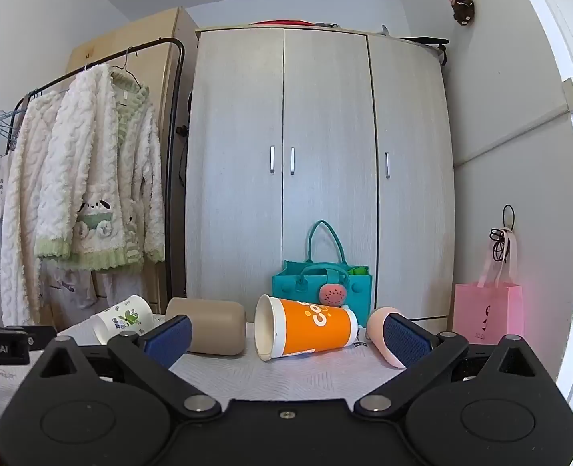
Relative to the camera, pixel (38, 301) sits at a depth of 72.6 cm.
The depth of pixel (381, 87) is 103.8 cm.
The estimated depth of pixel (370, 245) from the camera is 104.5 cm.
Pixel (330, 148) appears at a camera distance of 103.6 cm.
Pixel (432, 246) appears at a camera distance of 106.0 cm.
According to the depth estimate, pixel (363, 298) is 83.8 cm from the camera.
